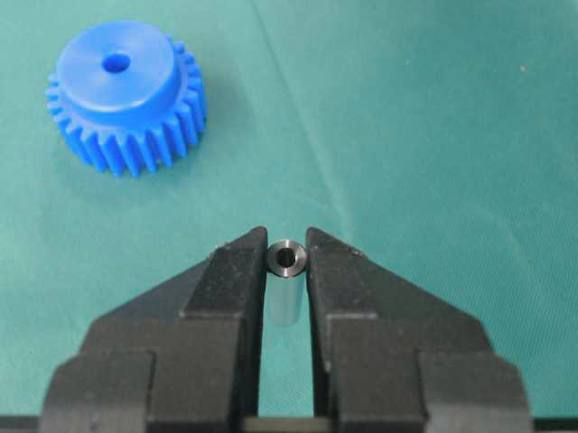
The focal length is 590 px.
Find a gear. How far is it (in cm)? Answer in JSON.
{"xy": [125, 94], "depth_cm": 27.9}
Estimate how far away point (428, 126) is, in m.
0.32
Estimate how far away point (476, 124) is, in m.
0.32
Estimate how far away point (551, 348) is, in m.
0.26
